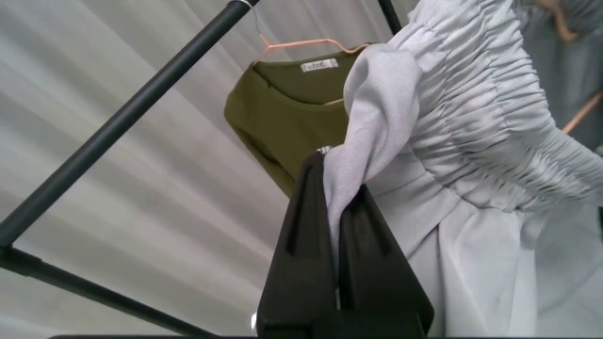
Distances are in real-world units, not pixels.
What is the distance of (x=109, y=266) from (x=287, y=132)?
84.2 centimetres

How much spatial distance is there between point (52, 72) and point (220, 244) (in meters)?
0.789

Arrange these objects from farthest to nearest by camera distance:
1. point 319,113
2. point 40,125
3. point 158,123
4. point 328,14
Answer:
point 328,14, point 158,123, point 40,125, point 319,113

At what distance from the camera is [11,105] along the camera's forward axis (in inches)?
29.77

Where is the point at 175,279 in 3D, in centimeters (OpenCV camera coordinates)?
(-48.9, 42.1, 117.8)

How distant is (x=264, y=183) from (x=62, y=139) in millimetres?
678

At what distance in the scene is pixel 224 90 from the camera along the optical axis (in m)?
1.053

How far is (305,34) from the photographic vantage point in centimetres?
117.5

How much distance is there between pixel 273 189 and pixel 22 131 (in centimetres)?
81.6

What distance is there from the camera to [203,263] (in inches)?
48.10

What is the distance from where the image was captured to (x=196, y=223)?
115.4 cm

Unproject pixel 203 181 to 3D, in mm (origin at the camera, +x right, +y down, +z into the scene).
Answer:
(-357, 37, 1117)

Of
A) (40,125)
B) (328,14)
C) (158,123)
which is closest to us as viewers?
(40,125)

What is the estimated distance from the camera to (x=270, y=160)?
685mm

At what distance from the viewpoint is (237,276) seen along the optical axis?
1331 millimetres

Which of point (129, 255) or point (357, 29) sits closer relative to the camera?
point (129, 255)

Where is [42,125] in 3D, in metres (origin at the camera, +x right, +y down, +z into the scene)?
(-0.693, -0.122, 0.803)

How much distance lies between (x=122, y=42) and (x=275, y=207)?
2.660ft

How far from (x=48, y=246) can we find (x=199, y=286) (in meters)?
0.546

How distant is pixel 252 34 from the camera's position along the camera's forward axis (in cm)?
107.0

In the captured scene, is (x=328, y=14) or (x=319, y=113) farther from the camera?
(x=328, y=14)

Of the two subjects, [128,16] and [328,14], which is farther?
[328,14]

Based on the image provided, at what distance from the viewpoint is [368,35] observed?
4.418 feet
